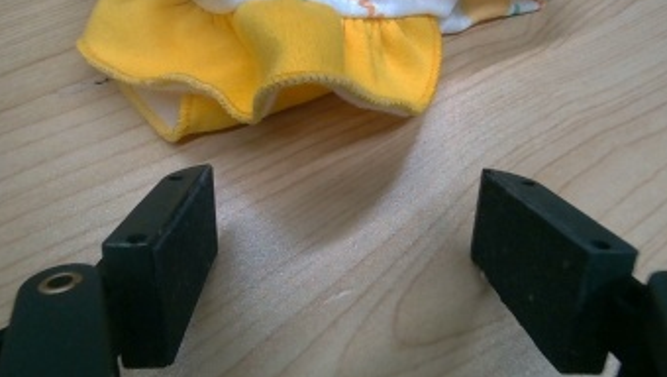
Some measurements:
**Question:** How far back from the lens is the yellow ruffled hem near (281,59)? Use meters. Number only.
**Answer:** 0.086

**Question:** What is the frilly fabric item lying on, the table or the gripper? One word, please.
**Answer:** Table

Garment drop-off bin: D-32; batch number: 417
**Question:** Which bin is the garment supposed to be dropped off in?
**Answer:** The garment should go in bin D-32.

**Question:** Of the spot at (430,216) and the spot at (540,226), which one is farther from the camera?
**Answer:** spot at (430,216)

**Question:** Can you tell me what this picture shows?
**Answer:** A gripper's two dark jaws are held open above a light wood-grain surface, with a piece of yellow and white ruffled fabric lying at the top.

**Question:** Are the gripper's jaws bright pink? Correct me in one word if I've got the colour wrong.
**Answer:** Black

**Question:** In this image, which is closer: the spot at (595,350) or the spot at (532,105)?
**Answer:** spot at (595,350)

